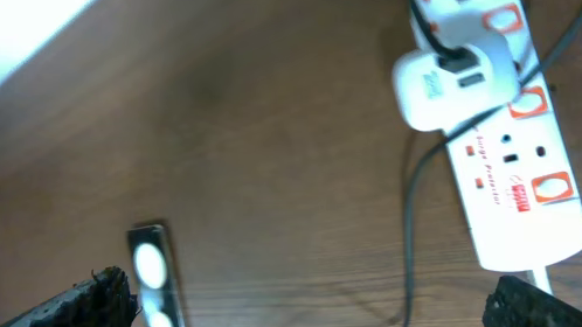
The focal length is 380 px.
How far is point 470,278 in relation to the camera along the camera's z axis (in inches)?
10.94

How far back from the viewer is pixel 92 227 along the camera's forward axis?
1.814 ft

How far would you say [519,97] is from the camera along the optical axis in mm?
226

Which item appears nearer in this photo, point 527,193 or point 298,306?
point 527,193

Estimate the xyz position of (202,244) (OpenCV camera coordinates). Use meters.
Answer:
(-0.097, 0.090, 0.432)

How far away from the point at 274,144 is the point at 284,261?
0.113 m

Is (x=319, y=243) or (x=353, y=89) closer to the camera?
(x=353, y=89)

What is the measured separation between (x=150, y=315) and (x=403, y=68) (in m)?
0.432

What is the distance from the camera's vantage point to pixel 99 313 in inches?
3.35

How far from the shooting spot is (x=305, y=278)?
0.360 m

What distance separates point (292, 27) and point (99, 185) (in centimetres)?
35.8

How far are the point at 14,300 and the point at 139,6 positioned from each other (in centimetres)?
59.2

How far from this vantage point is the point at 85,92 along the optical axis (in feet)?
1.756

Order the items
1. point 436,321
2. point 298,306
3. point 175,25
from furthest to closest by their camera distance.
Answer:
point 175,25 > point 298,306 > point 436,321

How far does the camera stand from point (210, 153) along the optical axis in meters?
0.414

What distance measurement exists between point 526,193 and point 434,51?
0.106 m

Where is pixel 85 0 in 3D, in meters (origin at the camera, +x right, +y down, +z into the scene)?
(-0.266, -0.213, 0.501)

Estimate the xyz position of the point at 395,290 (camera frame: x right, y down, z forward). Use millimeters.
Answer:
(87, 105, 312)

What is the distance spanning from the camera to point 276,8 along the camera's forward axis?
0.352 metres

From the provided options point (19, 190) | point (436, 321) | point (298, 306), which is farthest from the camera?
point (19, 190)

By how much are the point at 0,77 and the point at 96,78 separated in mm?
249

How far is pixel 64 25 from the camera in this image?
0.543 metres

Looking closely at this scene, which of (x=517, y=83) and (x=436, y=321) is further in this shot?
(x=436, y=321)
